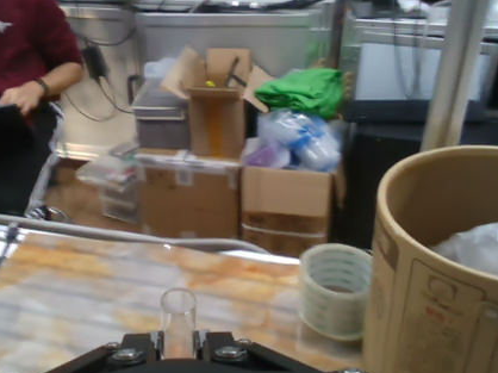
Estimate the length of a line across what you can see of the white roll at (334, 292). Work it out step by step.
Real size: about 11.1 cm
Edge pixels: (332, 337), (337, 244)
Size in the image = sqrt((337 - 332)^2 + (337 - 244)^2) = 93 px
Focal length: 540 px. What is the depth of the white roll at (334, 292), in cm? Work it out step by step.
Distance = focal length * real size / size in the image = 540 * 11.1 / 93 = 64.5 cm
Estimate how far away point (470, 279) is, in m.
0.39
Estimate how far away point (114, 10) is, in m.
2.07
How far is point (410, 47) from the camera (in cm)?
184.2
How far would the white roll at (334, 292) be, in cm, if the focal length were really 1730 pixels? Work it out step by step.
Distance = focal length * real size / size in the image = 1730 * 11.1 / 93 = 206.5 cm
